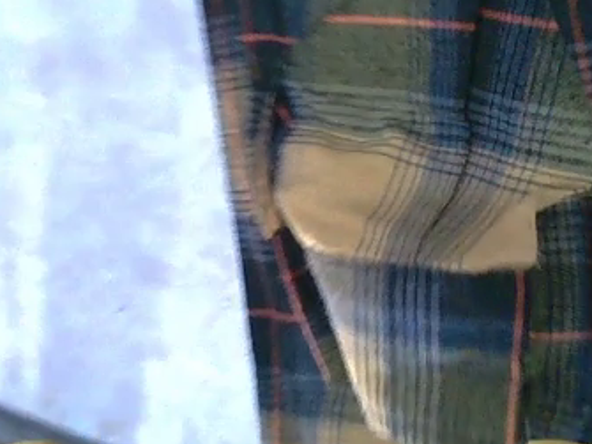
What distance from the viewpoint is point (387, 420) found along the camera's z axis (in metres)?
0.206

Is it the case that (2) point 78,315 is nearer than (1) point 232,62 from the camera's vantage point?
No

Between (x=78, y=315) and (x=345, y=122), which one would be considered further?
(x=78, y=315)

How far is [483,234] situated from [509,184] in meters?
0.017

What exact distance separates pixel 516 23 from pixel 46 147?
23.7 centimetres

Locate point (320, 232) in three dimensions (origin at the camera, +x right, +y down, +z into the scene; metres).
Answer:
(0.007, 0.003, 0.213)

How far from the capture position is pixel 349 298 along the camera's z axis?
0.206 meters

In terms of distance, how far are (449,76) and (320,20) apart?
4.7 cm

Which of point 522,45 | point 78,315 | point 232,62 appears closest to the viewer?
point 522,45

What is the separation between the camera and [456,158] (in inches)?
8.01

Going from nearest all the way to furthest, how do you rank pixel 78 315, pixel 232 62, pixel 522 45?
pixel 522 45, pixel 232 62, pixel 78 315

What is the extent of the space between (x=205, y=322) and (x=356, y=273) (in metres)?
0.117

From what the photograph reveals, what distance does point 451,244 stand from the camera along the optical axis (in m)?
0.191

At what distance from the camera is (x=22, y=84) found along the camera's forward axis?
0.339 m

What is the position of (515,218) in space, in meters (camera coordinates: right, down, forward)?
(0.060, -0.001, 0.191)

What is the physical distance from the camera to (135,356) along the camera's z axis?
1.094ft

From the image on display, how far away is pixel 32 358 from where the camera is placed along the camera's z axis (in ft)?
1.257

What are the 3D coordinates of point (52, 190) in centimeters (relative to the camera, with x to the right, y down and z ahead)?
(-12.1, -1.6, 34.3)

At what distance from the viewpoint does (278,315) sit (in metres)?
0.259

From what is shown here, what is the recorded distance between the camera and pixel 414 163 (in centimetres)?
20.9

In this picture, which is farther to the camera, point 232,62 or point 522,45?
point 232,62

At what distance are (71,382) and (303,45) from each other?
23.4cm

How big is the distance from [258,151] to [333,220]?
0.159 ft
